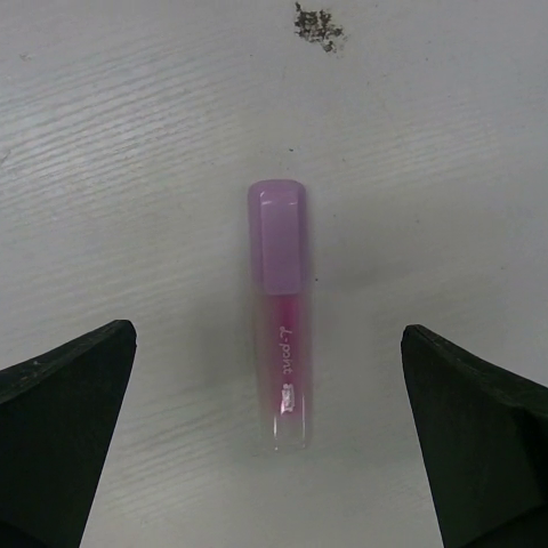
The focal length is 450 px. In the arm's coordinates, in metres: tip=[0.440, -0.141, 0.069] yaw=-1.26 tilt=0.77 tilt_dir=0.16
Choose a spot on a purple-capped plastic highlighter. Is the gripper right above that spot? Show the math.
Purple-capped plastic highlighter: pixel (277, 202)
Going straight down, the gripper lands at: (256, 310)
Offset right in the image ≈ 0.008 m
Offset up in the image ≈ 0.044 m
Image right, in the arm's axes = (cos(yaw), sin(yaw)) = (cos(-1.26), sin(-1.26)) = (0.306, -0.952)
Image up, in the arm's axes = (-sin(yaw), cos(yaw)) = (0.952, 0.306)
Move = offset right × image right + offset up × image up = 0.008 × (0.306, -0.952) + 0.044 × (0.952, 0.306) = (0.044, 0.006) m
New position = tip + move = (0.440, -0.141) + (0.044, 0.006) = (0.484, -0.135) m
Distance to move = √(0.044² + 0.006²) = 0.044 m
Lined up (within 0.02 m)? 0.044 ≥ 0.02, so no
